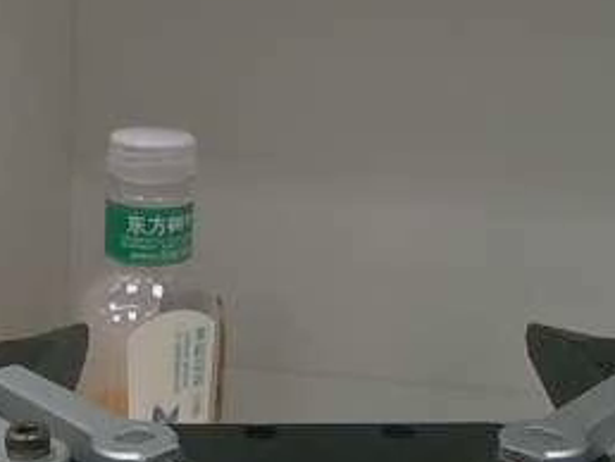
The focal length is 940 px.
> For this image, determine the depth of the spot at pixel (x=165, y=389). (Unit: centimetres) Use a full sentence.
Looking through the camera, the spot at pixel (x=165, y=389) is about 42.8 cm away.
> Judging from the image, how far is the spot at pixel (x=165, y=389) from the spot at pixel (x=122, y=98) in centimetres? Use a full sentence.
The distance of the spot at pixel (x=165, y=389) from the spot at pixel (x=122, y=98) is about 25.9 cm.
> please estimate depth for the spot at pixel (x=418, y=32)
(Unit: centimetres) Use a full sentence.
The camera's distance to the spot at pixel (x=418, y=32) comes out to 60.5 cm.
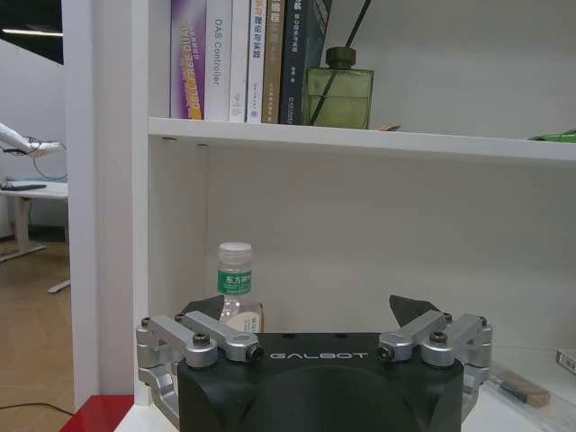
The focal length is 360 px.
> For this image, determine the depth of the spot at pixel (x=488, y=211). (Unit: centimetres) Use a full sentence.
Looking through the camera, the spot at pixel (x=488, y=211) is about 60.6 cm away.
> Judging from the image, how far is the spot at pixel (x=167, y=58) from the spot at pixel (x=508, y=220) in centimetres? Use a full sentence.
The distance of the spot at pixel (x=167, y=58) from the spot at pixel (x=508, y=220) is about 58.8 cm.
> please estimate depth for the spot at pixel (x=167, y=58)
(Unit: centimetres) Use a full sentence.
The camera's distance to the spot at pixel (x=167, y=58) comes out to 41.5 cm.
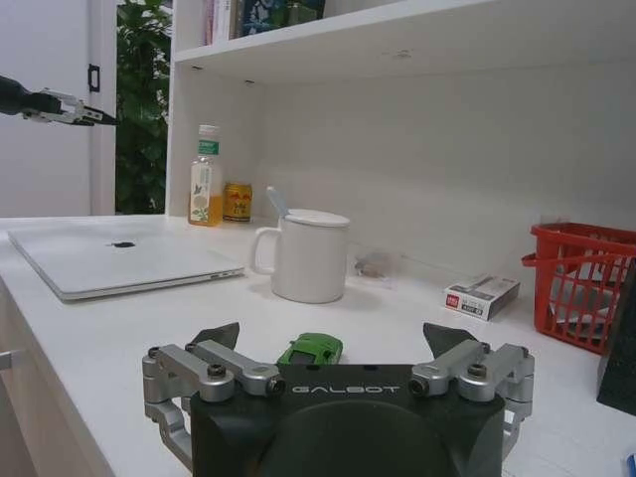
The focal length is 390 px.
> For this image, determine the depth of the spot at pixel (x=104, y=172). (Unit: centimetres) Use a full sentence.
Looking through the camera, the spot at pixel (x=104, y=172) is about 202.8 cm away.
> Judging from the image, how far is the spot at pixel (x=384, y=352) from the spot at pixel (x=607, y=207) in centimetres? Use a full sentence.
The distance of the spot at pixel (x=384, y=352) from the spot at pixel (x=607, y=207) is about 38.8 cm.
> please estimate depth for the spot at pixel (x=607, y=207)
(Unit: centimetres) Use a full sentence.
The camera's distance to the spot at pixel (x=607, y=207) comes out to 50.6 cm.
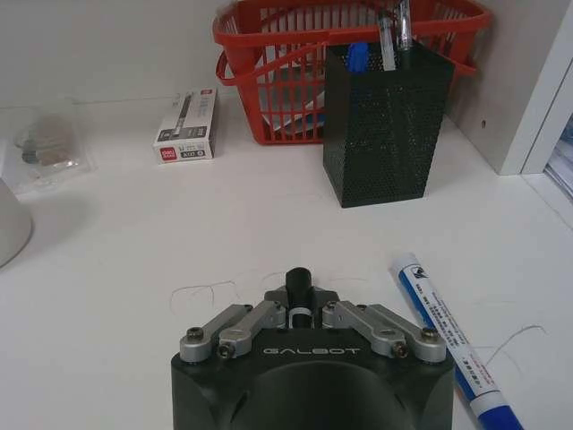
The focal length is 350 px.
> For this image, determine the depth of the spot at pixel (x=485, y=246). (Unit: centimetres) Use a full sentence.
Looking through the camera, the spot at pixel (x=485, y=246) is about 24.9 cm away.
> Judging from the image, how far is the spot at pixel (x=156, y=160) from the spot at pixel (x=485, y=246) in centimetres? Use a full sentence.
The distance of the spot at pixel (x=156, y=160) from the spot at pixel (x=485, y=246) is about 31.3 cm.
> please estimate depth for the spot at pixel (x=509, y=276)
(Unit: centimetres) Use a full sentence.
The camera's distance to the spot at pixel (x=509, y=276) comes out to 22.8 cm.
